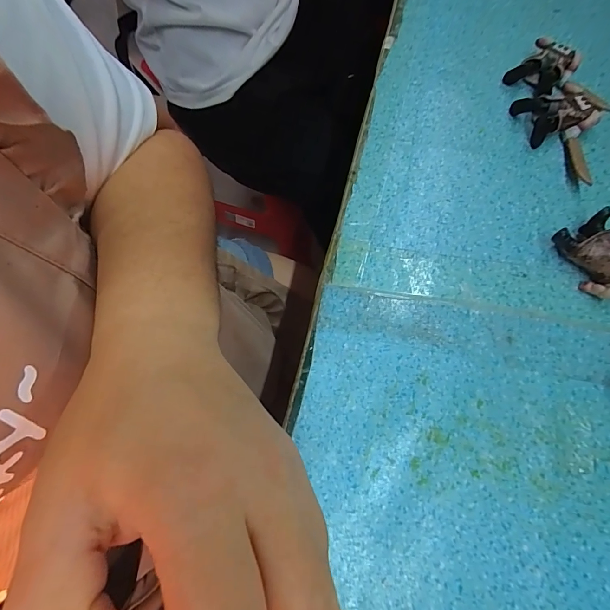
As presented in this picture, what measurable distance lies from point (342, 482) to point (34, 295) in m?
0.168

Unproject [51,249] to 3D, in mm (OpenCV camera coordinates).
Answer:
(-118, -26, 171)

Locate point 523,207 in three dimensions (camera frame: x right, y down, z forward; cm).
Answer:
(14.8, -6.6, 24.8)

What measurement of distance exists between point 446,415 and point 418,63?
0.921 feet

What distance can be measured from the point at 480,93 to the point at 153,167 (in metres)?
0.254

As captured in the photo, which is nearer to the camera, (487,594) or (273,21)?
(487,594)

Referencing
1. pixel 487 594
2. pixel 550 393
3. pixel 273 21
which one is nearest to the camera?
pixel 487 594

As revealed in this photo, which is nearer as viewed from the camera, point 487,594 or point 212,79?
point 487,594

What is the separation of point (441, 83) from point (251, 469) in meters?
0.318

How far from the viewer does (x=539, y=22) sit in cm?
31.4

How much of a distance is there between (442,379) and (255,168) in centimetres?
49.1

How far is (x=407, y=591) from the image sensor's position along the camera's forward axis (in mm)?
170

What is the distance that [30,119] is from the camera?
0.436 feet

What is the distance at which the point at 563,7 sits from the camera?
0.320m

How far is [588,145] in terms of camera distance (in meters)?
0.266

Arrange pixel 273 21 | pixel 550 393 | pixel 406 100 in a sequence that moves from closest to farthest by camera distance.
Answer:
pixel 550 393
pixel 406 100
pixel 273 21

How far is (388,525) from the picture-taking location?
0.592 feet

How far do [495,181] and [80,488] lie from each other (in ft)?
0.932

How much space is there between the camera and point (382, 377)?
209 mm

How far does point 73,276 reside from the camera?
0.595 ft

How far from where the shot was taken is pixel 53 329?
16.1cm

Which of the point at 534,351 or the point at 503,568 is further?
the point at 534,351

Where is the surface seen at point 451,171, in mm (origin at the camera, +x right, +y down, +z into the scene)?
(104, -95, 261)
